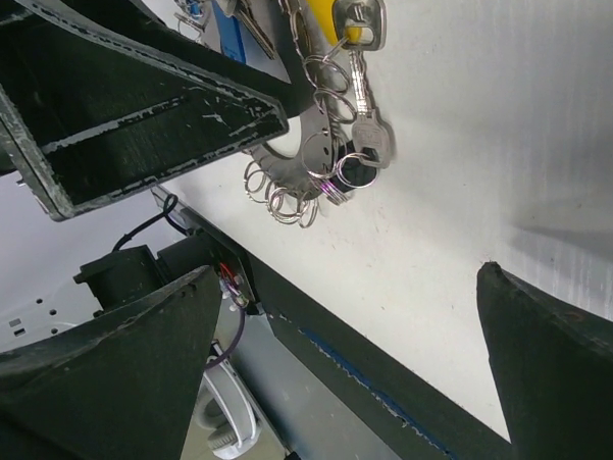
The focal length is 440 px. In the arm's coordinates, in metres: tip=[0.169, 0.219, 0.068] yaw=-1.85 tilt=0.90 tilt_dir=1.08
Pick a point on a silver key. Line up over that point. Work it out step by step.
Silver key: pixel (358, 6)
Going straight down, the gripper lands at: (452, 208)
Gap right in the image: about -0.057 m
Gap up in the image: about 0.063 m
Image right, in the arm's axes = (cos(yaw), sin(yaw)) = (cos(-1.85), sin(-1.85)) = (-0.276, -0.961)
Image up, in the arm's axes = (-sin(yaw), cos(yaw)) = (0.961, -0.276)
Move = gap right * image right + gap up * image up = -0.057 * (-0.276, -0.961) + 0.063 * (0.961, -0.276) = (0.076, 0.037) m
New position = tip + move = (0.169, 0.219) + (0.076, 0.037) = (0.245, 0.256) m
Length of the move = sqrt(0.076^2 + 0.037^2) = 0.085 m
Lined up to begin with (within 0.02 m)? 0.085 >= 0.02, so no
